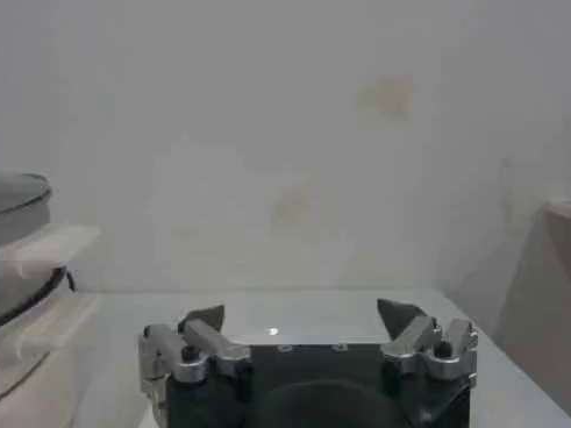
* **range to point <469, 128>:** 55.0 cm
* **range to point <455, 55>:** 53.4 cm
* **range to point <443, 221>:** 55.2 cm
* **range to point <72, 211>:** 53.8 cm
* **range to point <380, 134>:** 53.8 cm
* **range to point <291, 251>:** 54.2 cm
